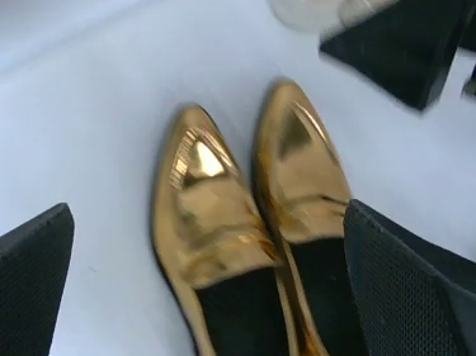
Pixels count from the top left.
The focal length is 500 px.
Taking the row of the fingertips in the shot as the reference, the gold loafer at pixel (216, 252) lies below it.
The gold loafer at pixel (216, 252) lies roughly 10.7 inches from the fingertips.
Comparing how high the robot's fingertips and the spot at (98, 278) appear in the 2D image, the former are higher.
